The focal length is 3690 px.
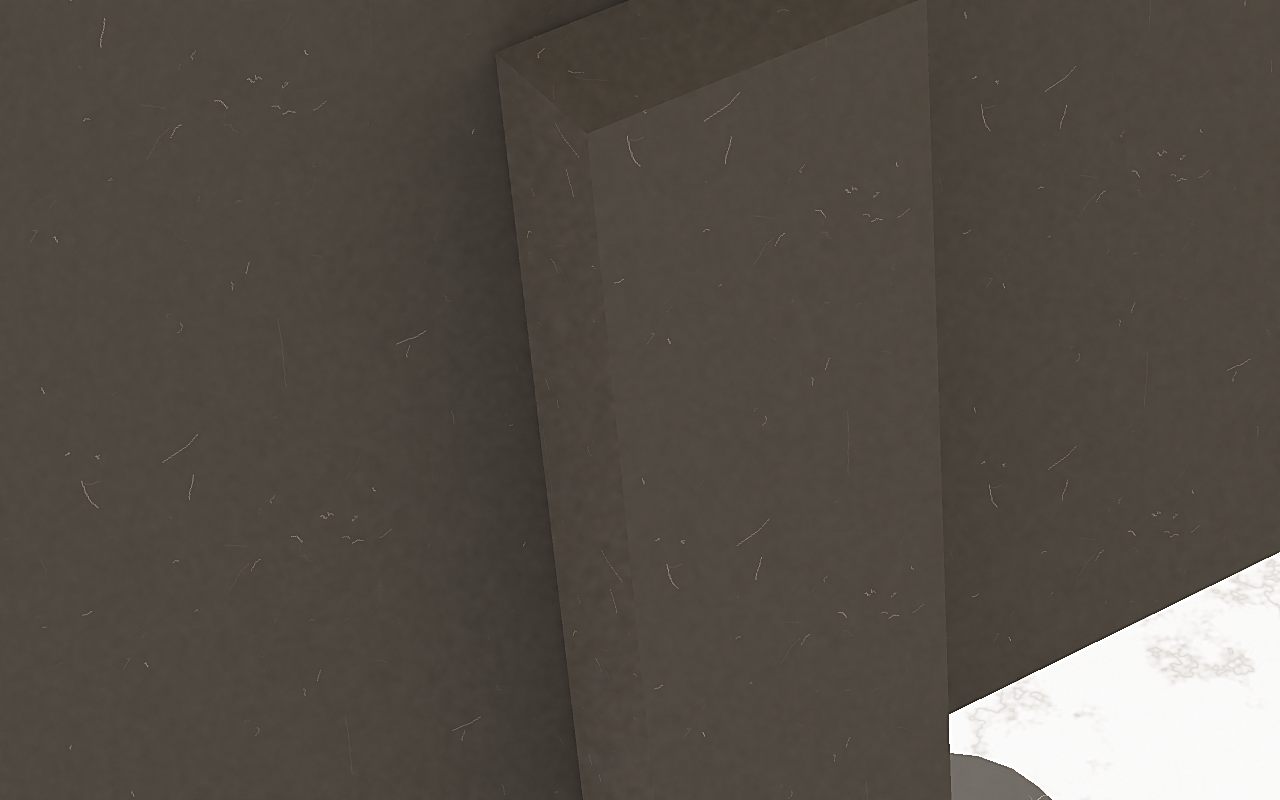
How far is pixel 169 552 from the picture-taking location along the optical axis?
526 millimetres

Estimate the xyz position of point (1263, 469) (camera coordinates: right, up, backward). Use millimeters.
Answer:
(110, -12, -652)

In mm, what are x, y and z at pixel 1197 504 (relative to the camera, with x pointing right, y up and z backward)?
(98, -18, -647)

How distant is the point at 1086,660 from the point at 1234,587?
0.135ft

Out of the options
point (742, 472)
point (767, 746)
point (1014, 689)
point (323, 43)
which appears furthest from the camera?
point (1014, 689)

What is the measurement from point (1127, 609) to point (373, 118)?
0.205 metres

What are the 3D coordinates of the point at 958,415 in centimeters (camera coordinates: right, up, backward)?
(5.2, -0.3, -60.1)

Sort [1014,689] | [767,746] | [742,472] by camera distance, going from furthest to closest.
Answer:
1. [1014,689]
2. [767,746]
3. [742,472]

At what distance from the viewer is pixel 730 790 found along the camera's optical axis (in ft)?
1.894

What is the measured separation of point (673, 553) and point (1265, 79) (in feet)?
0.442

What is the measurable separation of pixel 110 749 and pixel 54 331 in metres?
0.075

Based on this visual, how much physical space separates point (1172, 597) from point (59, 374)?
23.7 centimetres

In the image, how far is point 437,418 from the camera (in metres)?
0.541

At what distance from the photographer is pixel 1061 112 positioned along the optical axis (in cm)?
57.8

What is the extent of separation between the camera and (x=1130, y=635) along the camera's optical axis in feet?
2.689

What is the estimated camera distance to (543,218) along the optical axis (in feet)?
1.696

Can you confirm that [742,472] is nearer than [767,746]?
Yes

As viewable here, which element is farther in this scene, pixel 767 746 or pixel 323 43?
pixel 767 746

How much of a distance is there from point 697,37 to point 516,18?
0.083 feet

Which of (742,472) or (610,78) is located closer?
(610,78)

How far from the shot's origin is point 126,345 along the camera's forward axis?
1.651ft

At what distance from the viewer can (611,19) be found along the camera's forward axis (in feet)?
1.685

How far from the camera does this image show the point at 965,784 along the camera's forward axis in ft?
2.535
